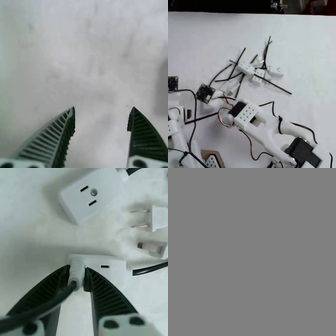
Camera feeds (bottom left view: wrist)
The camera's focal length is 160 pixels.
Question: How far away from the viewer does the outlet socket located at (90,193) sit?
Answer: Approx. 0.119 metres.

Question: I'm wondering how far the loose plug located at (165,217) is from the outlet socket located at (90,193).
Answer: Approx. 0.064 metres.

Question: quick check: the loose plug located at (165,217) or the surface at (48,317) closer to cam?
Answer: The surface at (48,317).

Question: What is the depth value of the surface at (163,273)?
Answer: Approx. 0.148 metres.

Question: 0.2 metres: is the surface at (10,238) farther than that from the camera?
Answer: Nope.

